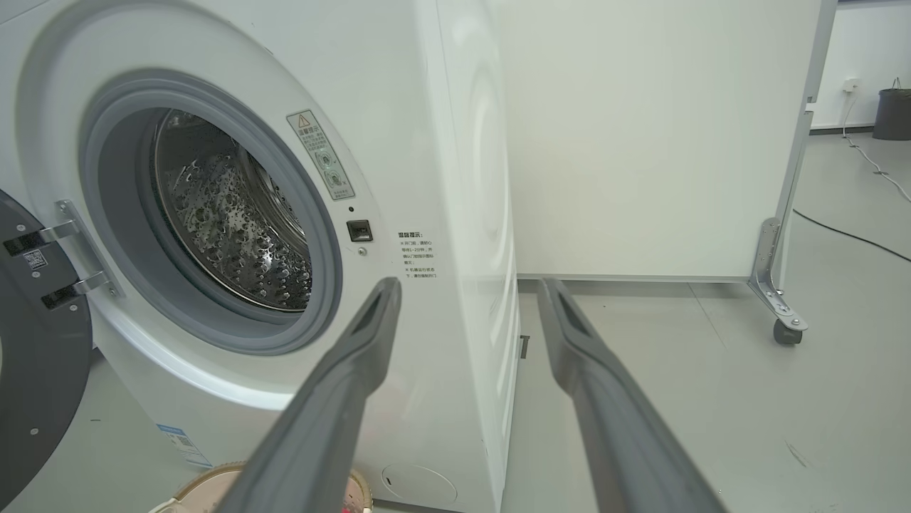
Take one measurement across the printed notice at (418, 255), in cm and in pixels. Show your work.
Actual span: about 3.9 cm
Edge pixels: (414, 231), (422, 278)
Apparent span = sqrt((422 - 414)^2 + (278 - 231)^2) = 48 px
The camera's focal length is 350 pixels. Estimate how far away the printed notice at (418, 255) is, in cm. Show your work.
Distance = focal length * actual span / apparent span = 350 * 3.9 / 48 = 28.4 cm
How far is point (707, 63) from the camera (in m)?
0.603
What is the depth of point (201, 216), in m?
0.565
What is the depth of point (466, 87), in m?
0.304
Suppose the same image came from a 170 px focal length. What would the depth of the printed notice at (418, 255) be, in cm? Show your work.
Distance = focal length * actual span / apparent span = 170 * 3.9 / 48 = 13.8 cm
